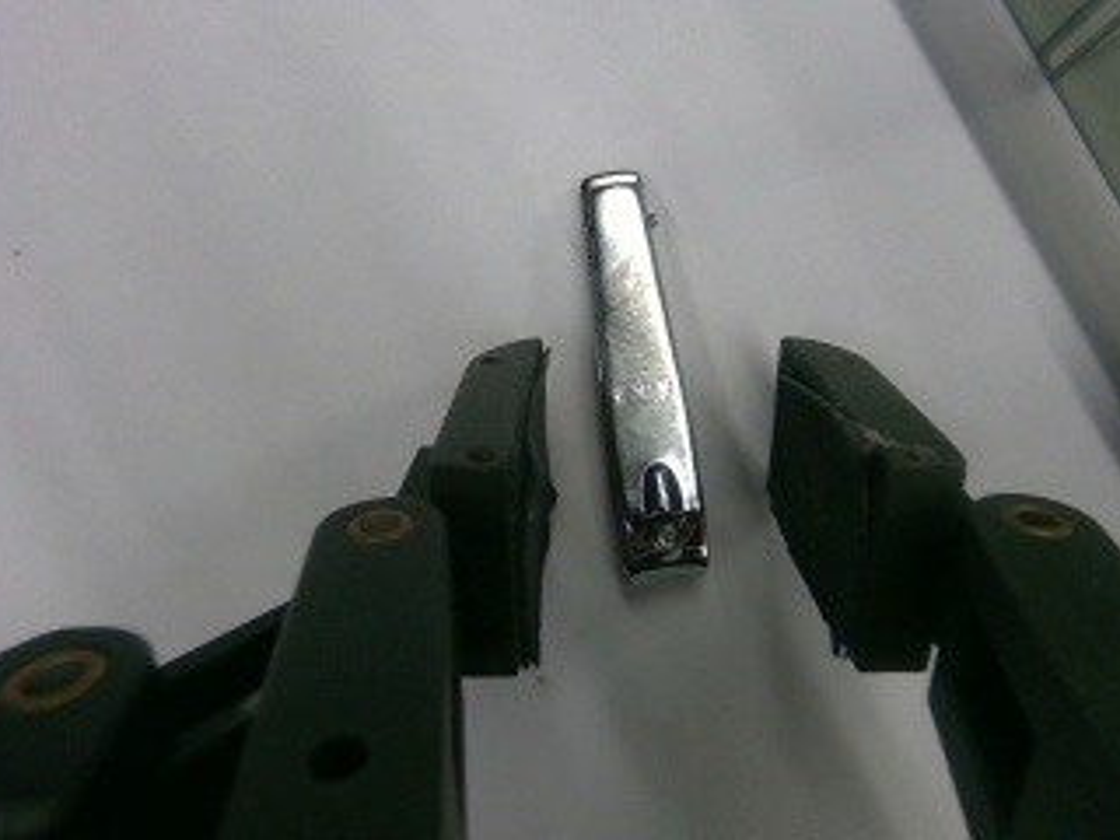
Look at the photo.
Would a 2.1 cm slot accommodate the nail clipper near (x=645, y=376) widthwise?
yep

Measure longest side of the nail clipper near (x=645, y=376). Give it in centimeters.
5.6 cm

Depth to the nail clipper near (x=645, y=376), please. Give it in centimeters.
10.7 cm

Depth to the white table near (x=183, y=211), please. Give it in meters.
0.112 m

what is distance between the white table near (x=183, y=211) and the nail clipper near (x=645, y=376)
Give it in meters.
0.072 m

